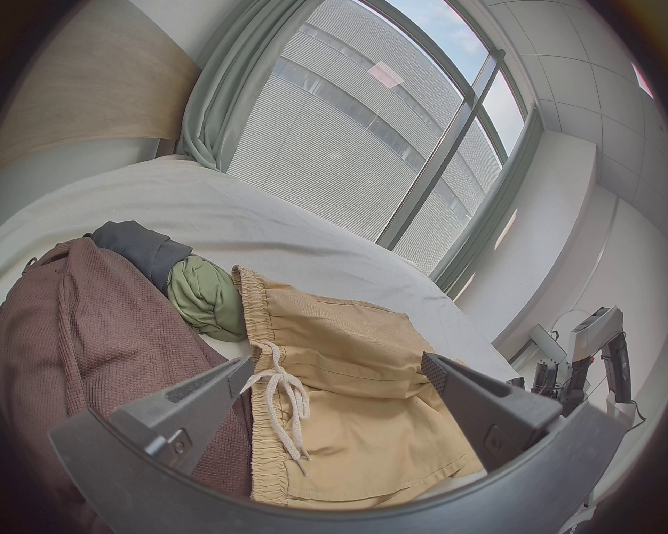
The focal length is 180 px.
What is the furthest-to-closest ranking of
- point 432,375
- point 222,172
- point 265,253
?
point 222,172
point 265,253
point 432,375

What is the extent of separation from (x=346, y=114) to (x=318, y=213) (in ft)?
2.320

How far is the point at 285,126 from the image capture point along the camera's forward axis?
894 mm

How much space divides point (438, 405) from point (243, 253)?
47.1 cm

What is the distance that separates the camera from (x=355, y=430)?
0.169 metres

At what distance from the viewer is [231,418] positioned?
11.1 centimetres

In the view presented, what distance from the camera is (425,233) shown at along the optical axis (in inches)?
59.66

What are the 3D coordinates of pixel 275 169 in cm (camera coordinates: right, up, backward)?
(-36.3, 61.6, -101.8)

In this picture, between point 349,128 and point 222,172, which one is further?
point 349,128

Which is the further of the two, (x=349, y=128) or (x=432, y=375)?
(x=349, y=128)

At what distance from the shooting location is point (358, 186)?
4.091 feet

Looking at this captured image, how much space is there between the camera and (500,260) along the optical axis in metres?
1.533

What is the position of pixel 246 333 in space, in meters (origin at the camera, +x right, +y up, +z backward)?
(-0.111, -0.085, -0.209)

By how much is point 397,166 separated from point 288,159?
0.805 meters

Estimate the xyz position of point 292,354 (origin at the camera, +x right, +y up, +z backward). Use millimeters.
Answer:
(-46, -97, -186)

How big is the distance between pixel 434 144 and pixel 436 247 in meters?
0.950

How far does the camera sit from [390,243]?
1.447 m

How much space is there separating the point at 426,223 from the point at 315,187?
1000mm

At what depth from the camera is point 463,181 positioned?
1.336 metres

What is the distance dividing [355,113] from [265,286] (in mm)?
1281

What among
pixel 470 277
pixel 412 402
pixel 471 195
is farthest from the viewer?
pixel 470 277

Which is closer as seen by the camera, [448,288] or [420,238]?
[420,238]

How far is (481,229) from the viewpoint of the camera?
1535 mm
